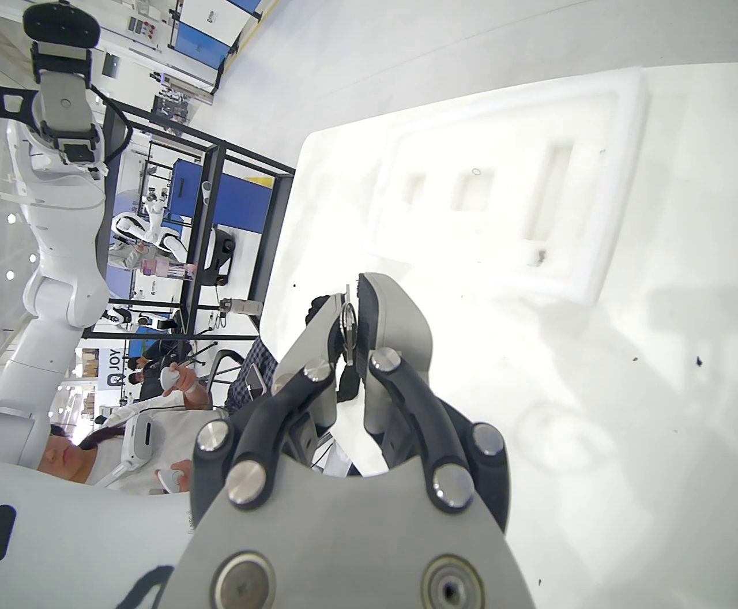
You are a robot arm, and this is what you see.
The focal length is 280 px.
Input: Depth estimate for point (497, 400), please.
Output: ~306 mm.
Input: How much further from the lens than point (444, 307) is point (546, 49)?
Output: ~439 mm.
Input: i need the depth for point (244, 205)
Output: ~2164 mm.
Input: What's the 3D distance point (437, 97) to point (152, 270)?
Output: ~1416 mm.
